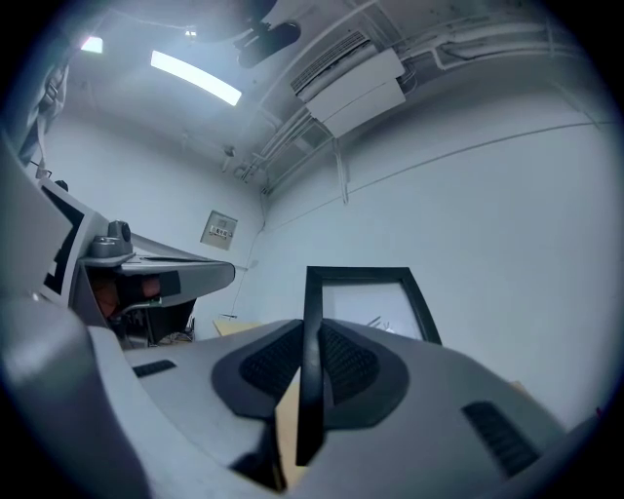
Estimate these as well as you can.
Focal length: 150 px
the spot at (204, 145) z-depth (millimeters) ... 1626
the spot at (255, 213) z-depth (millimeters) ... 2306
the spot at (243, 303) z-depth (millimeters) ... 1972
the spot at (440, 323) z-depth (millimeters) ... 523
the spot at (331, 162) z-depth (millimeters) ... 1557
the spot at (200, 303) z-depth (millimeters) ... 1573
